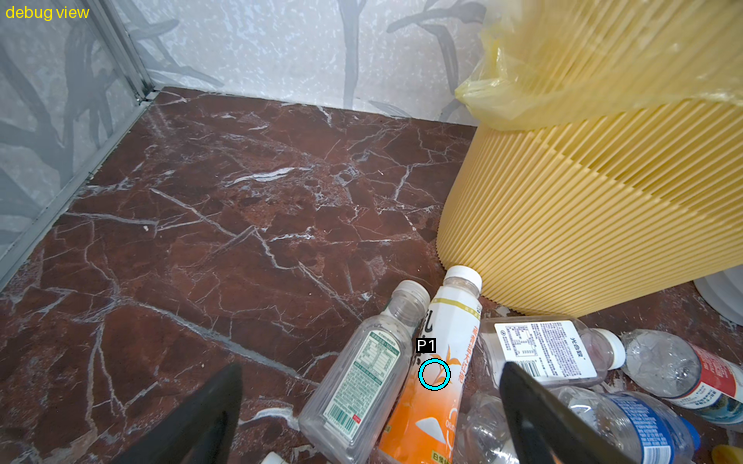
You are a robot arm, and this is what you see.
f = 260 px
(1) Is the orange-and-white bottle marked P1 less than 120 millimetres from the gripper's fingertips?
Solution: Nope.
